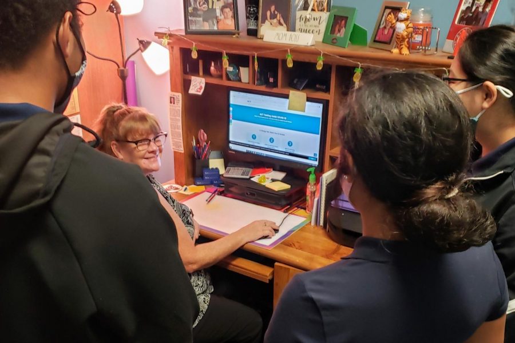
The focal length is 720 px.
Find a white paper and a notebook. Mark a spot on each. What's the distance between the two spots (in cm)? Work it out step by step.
White paper: pixel (238, 215), depth ≈ 310.8 cm
Notebook: pixel (325, 194), depth ≈ 299.6 cm
Gap in the image plane ≈ 37.8 cm
Depth gap = 310.8 − 299.6 = 11.2 cm
Straight-line distance = √(gap in the image plane² + depth gap²) = √(37.8² + 11.2²) = 39.4 cm
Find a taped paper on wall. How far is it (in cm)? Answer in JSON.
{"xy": [176, 122], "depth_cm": 337.9}
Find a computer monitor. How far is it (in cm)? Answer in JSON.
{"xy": [277, 130], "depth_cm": 325.7}
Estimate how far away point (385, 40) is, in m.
2.838
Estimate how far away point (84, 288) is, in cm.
180.9
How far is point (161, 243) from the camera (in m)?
1.868
